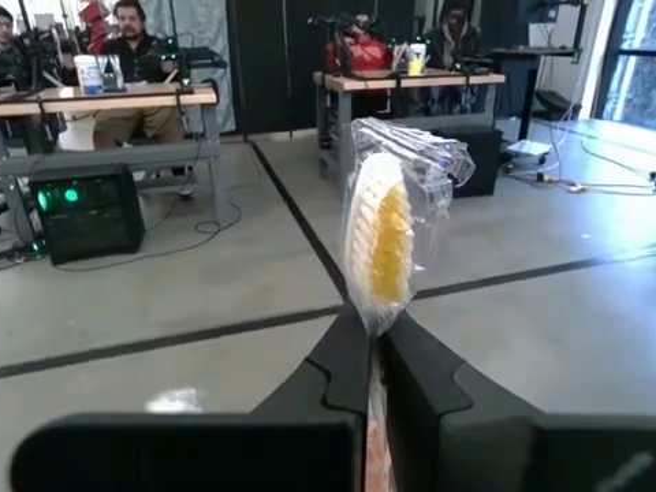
### The point at (610, 155) closer than the wrapped toothbrush at (386, 239)?
Options: No | Yes
No

### The point at (457, 295): more than 4 meters from the lens or not?
Options: Yes | No
No

### farther from camera: the point at (540, 160) or the point at (107, 219)?
Options: the point at (540, 160) | the point at (107, 219)
the point at (540, 160)

### How far away from the viewer does the point at (513, 47) sit?
Options: 3.72 meters | 7.86 meters | 1.77 meters
3.72 meters

### depth from camera for the point at (44, 223)
Options: 1.23 meters | 9.09 meters | 2.40 meters | 4.67 meters
2.40 meters

